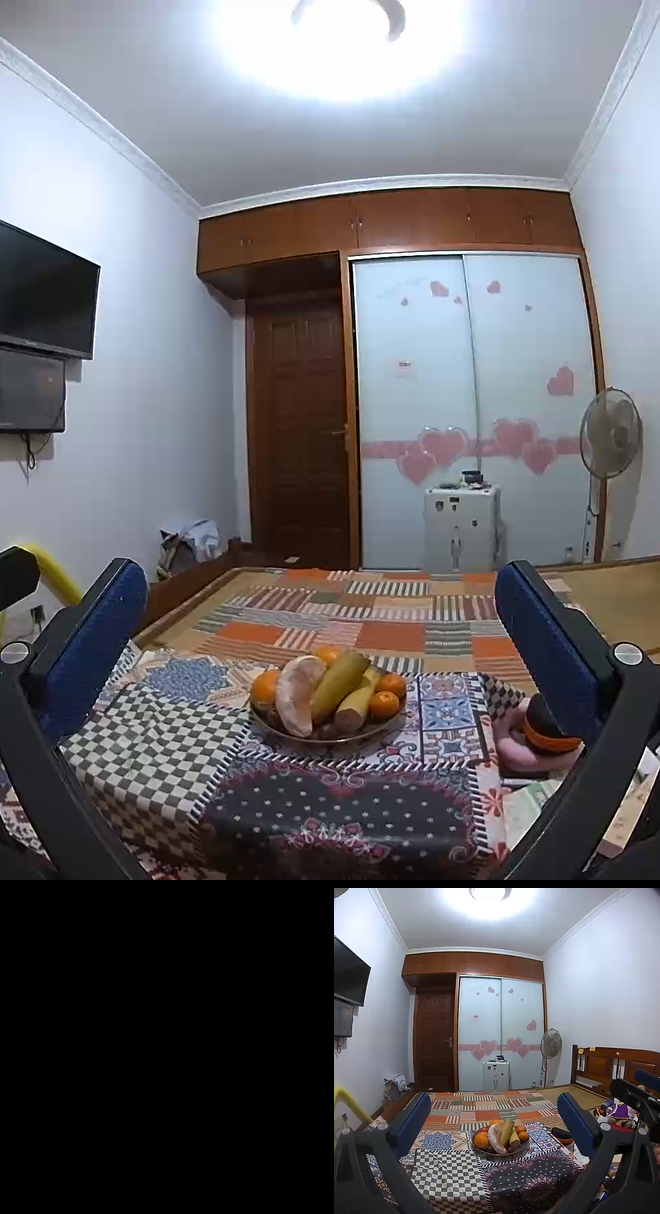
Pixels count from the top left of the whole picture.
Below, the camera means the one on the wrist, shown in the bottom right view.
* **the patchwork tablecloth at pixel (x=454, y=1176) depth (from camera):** 0.3 m
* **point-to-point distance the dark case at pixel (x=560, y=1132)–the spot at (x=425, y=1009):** 3.0 m
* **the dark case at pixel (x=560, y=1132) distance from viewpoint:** 0.6 m
